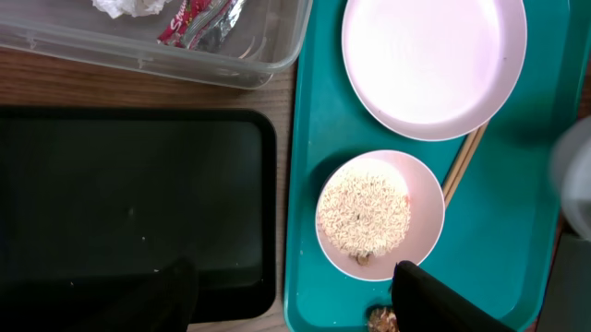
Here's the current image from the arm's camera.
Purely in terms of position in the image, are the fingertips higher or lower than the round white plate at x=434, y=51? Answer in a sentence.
The fingertips are lower in the image.
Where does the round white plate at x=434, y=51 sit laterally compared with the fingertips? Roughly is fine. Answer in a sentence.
The lateral offset of the round white plate at x=434, y=51 from the gripper fingertips is 14 centimetres to the right.
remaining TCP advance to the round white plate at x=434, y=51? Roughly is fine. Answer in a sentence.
Moving straight along its axis, the tool tip reaches the level of the round white plate at x=434, y=51 after 25 centimetres.
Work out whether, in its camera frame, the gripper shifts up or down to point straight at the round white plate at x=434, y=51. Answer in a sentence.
To line up on the round white plate at x=434, y=51, the camera view shows the gripper should go up.
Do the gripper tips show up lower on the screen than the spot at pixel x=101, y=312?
No.
